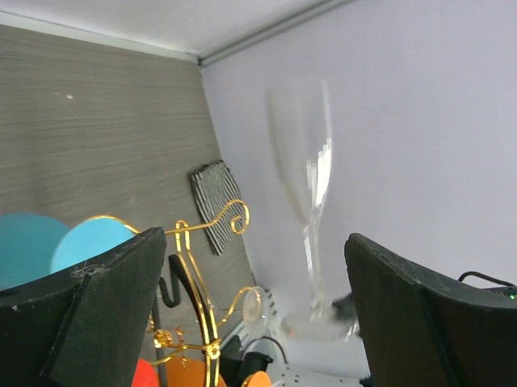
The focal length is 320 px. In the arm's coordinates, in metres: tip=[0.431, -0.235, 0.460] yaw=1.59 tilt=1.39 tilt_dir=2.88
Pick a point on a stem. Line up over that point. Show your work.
Stem: pixel (311, 231)
Going straight down, the gripper lands at: (13, 266)
Offset right in the picture ≈ 0.139 m
Offset up in the picture ≈ 0.033 m
Picture right, in the arm's axes = (cos(yaw), sin(yaw)) = (cos(1.59), sin(1.59)) = (-0.019, 1.000)
Picture up, in the arm's axes = (-sin(yaw), cos(yaw)) = (-1.000, -0.019)
Move = offset right * picture right + offset up * picture up = 0.139 * (-0.019, 1.000) + 0.033 * (-1.000, -0.019) = (-0.036, 0.138) m
Target = tip + move = (0.431, -0.235) + (-0.036, 0.138) = (0.395, -0.097) m
Length of the move = sqrt((-0.036)^2 + 0.138^2) = 0.143 m
Lined up before the move (within 0.02 m)? 0.143 >= 0.02, so no
